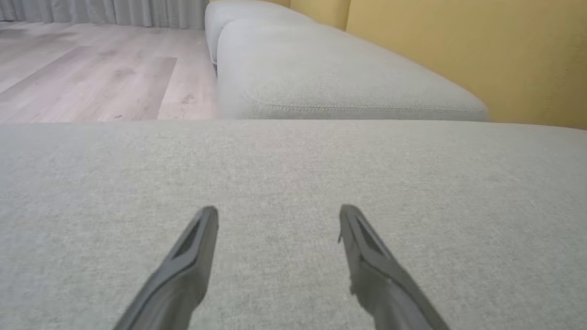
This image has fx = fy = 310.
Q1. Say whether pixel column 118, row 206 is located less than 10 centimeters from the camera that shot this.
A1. nope

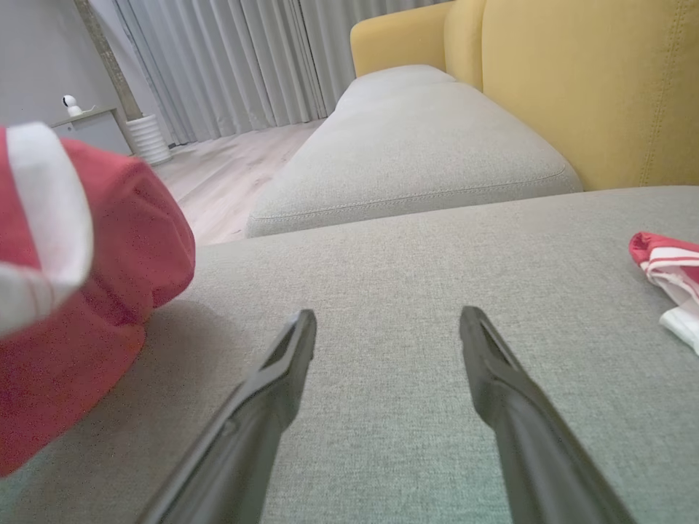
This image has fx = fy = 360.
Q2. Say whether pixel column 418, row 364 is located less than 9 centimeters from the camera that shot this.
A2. nope

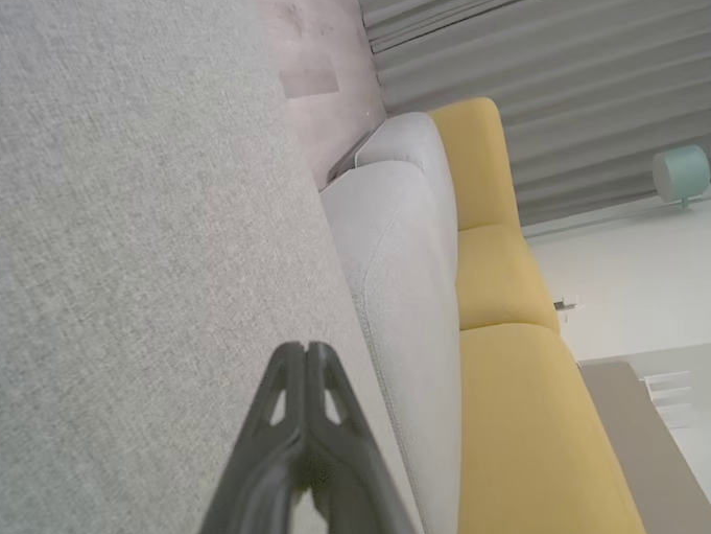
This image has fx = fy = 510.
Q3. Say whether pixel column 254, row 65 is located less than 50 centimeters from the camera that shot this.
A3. yep

